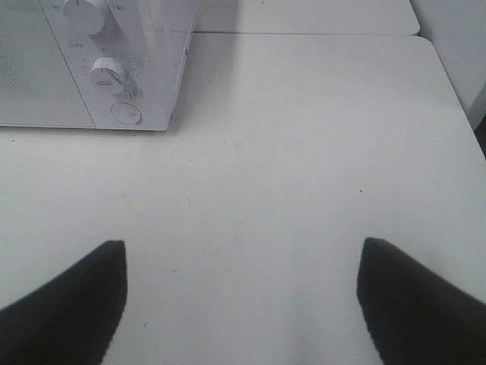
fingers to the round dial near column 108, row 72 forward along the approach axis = 30.3 cm
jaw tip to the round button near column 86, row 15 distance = 31.2 cm
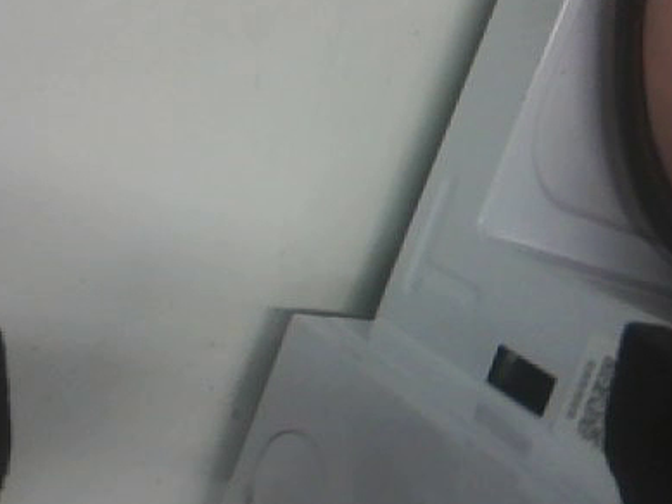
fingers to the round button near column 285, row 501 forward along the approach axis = 10.7 cm
